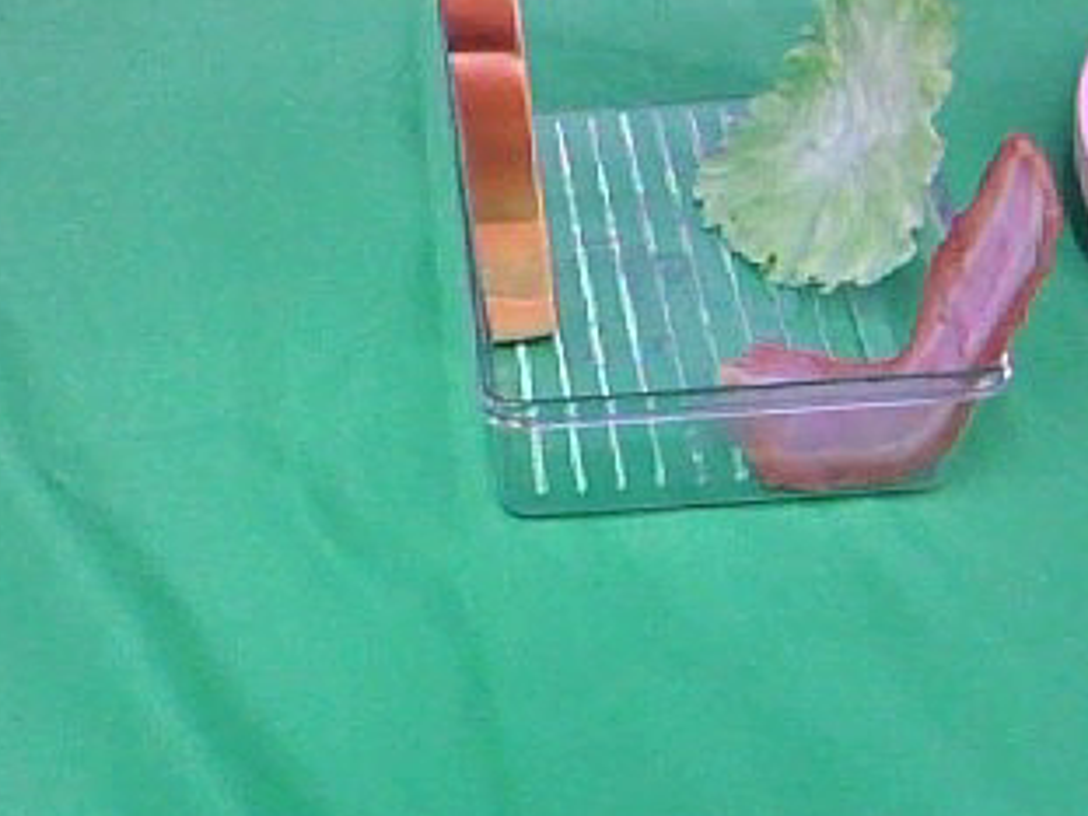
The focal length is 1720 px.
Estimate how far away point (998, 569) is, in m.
0.450
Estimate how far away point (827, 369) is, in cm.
48.5
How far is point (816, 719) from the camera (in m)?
0.421
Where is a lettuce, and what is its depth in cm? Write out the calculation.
Location: (816, 180)
Opposite edges: (766, 270), (943, 2)
Size in the image = sqrt((943 - 766)**2 + (270 - 2)**2) = 321 px
True size ~ 9.0 cm
Depth = focal length * true size / size in the image = 1720 * 9.0 / 321 = 48.2 cm
